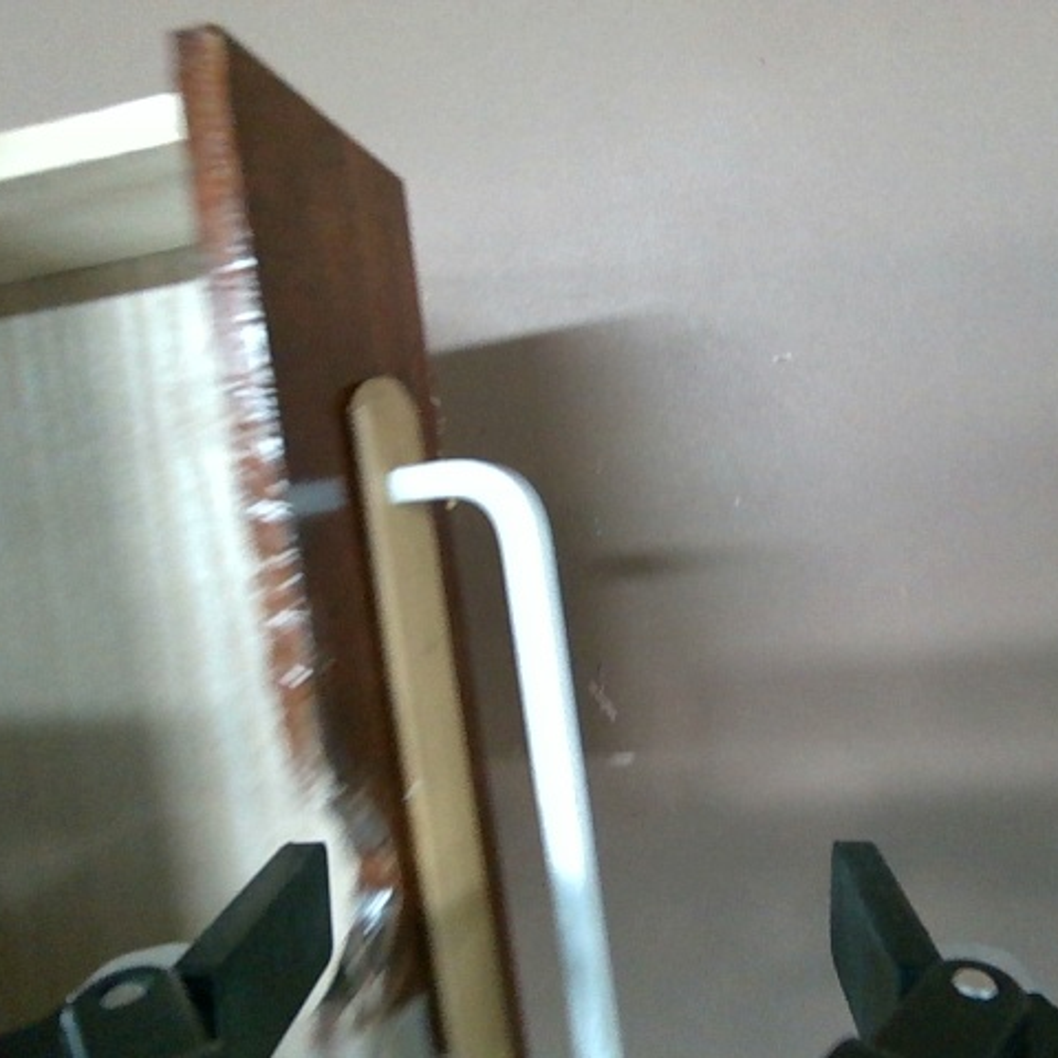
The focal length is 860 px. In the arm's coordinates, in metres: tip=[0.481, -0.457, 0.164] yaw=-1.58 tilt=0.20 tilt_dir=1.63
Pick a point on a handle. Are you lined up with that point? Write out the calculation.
Handle: pixel (552, 726)
Going straight down, the gripper lands at: (589, 847)
Offset right in the image ≈ -0.007 m
Offset up in the image ≈ 0.025 m
Image right, in the arm's axes = (cos(yaw), sin(yaw)) = (cos(-1.58), sin(-1.58)) = (-0.009, -1.000)
Image up, in the arm's axes = (-sin(yaw), cos(yaw)) = (1.000, -0.009)
Move = offset right × image right + offset up × image up = -0.007 × (-0.009, -1.000) + 0.025 × (1.000, -0.009) = (0.025, 0.007) m
Goal = tip + move = (0.481, -0.457) + (0.025, 0.007) = (0.506, -0.450) m
Length of the move = √(0.025² + 0.007²) = 0.026 m
Lined up (within 0.02 m)? 0.026 ≥ 0.02, so no
